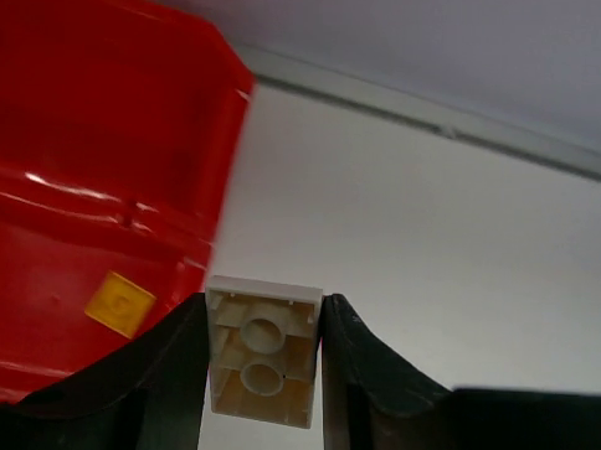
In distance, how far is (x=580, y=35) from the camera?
31.5cm

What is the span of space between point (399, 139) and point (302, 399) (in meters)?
0.308

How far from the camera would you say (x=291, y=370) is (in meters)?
0.139

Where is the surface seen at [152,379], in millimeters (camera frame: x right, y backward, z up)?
(-25, -81, -27)

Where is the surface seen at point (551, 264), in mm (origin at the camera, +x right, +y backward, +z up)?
(227, -446, -36)

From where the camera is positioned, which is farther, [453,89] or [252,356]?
[453,89]

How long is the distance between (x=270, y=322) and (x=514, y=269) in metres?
0.356

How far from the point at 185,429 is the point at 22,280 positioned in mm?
253

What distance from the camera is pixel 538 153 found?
46.3cm

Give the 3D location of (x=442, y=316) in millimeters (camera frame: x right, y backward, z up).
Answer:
(118, -405, -77)

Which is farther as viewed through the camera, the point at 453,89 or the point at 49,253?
the point at 453,89

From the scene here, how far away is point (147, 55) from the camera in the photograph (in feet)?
1.039

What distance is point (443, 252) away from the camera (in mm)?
412

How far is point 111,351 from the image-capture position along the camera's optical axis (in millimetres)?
318

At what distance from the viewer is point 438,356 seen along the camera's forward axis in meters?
0.400

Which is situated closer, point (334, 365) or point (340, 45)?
point (334, 365)

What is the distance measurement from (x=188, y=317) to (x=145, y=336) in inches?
0.60

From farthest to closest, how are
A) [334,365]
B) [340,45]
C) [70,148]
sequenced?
[340,45]
[70,148]
[334,365]

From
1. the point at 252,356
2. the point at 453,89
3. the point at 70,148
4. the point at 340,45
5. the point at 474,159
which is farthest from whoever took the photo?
the point at 474,159

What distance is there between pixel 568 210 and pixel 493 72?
0.553 feet

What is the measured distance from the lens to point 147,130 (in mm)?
340

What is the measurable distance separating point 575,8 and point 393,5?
0.342ft

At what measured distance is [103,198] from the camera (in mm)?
258
